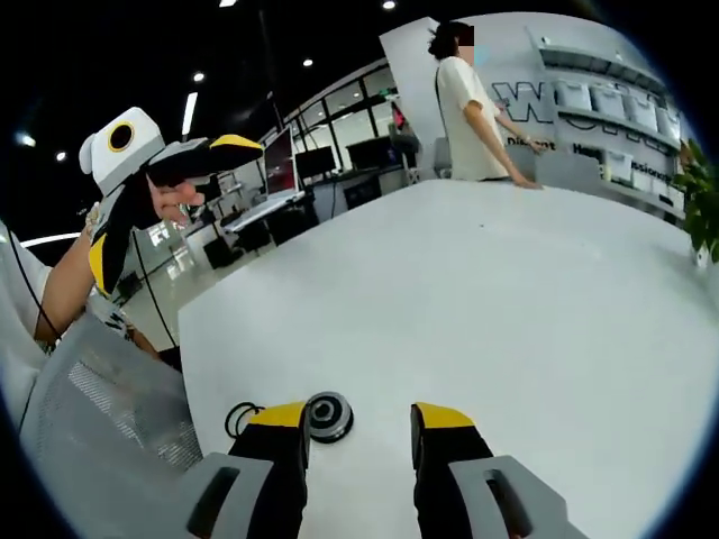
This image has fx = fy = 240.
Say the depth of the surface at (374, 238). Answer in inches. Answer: 20.1 in.
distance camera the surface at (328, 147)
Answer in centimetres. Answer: 258.4 cm.
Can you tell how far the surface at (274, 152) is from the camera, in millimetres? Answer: 749 mm.
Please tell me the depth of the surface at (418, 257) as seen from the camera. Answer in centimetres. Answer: 39.0 cm.
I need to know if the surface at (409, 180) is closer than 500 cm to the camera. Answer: Yes.
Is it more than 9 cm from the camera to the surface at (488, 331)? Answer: Yes.
